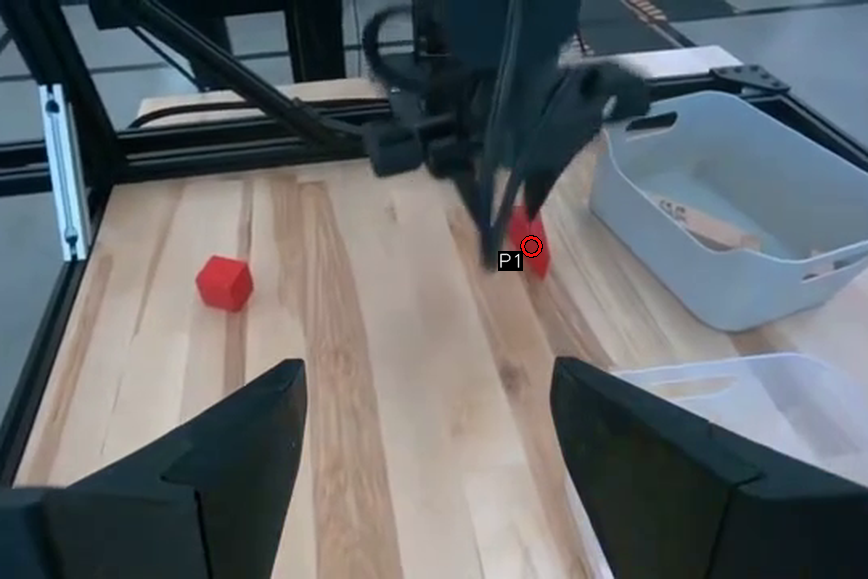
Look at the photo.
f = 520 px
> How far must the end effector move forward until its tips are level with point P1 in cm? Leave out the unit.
31.6
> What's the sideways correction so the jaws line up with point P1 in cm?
right 11.1
